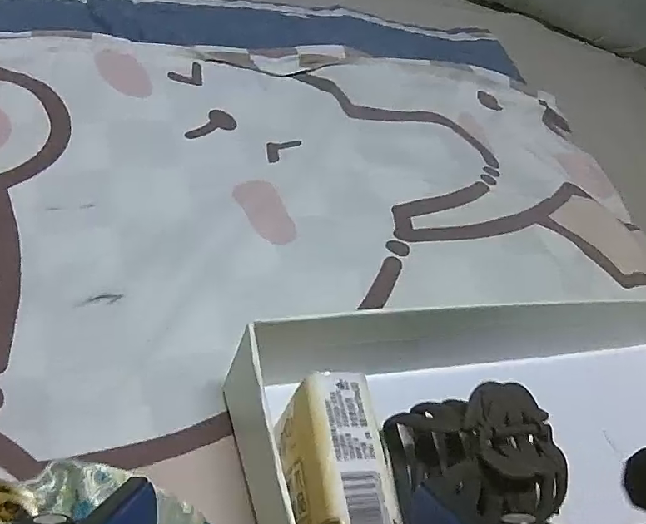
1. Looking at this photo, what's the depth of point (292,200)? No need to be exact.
Around 14 inches.
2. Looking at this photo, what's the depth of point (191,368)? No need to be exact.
Around 10 inches.
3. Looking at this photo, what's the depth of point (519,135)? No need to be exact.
Around 19 inches.
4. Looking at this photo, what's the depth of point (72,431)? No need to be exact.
Around 9 inches.
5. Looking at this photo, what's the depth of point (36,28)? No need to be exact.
Around 14 inches.
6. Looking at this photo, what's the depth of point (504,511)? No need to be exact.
Around 9 inches.
